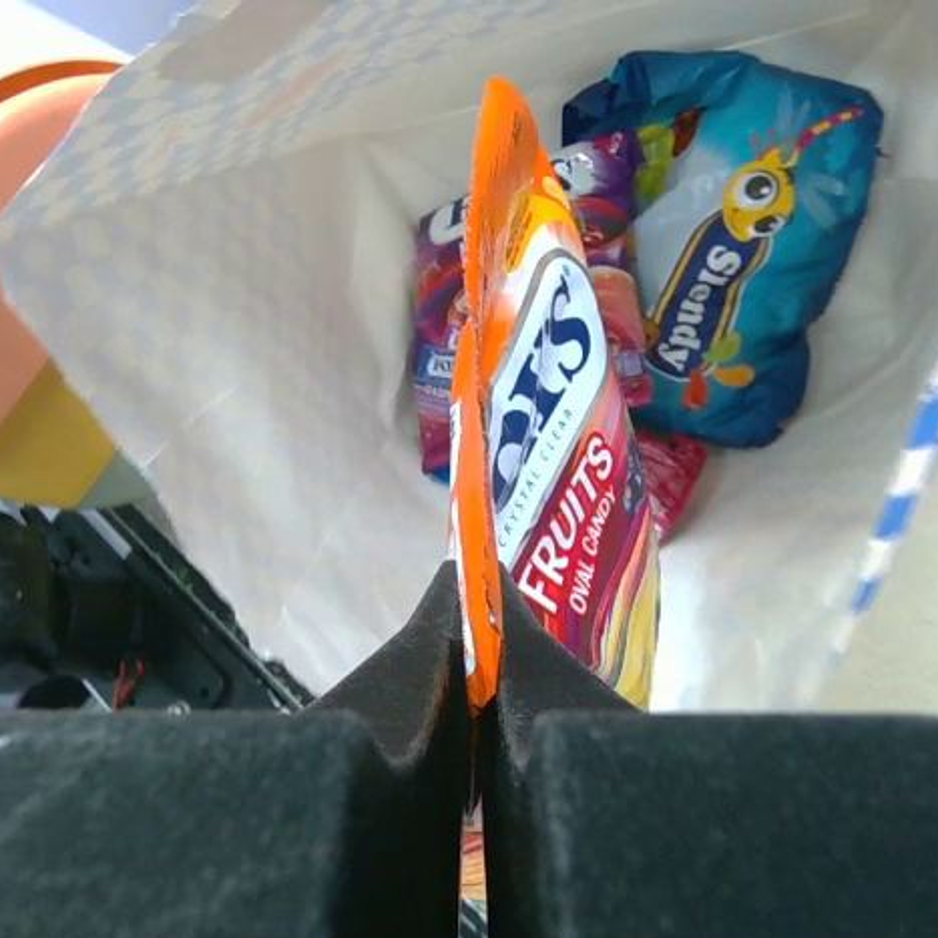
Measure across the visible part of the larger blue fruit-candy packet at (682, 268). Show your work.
Physical size ≈ 16.9 cm
Edge pixels: (639, 416), (746, 54)
Apparent size = √((746 − 639)² + (416 − 54)²) = 377 px
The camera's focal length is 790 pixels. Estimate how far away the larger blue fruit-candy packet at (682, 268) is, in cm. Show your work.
Depth = focal length × physical size ÷ apparent size = 790 × 16.9 ÷ 377 = 35.4 cm
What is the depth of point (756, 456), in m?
0.41
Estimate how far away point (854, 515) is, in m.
0.39
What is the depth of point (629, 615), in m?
0.18
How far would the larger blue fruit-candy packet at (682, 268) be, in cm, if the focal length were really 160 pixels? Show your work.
Depth = focal length × physical size ÷ apparent size = 160 × 16.9 ÷ 377 = 7.2 cm
